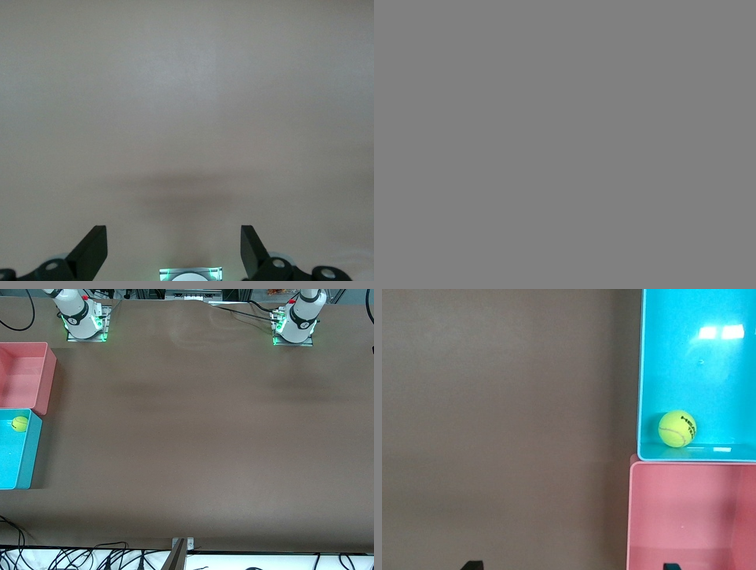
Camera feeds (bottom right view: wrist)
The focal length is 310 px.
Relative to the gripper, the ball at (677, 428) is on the right.
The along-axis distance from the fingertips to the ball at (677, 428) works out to 14.9 in.
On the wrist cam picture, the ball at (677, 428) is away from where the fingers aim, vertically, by 2.7 in up.
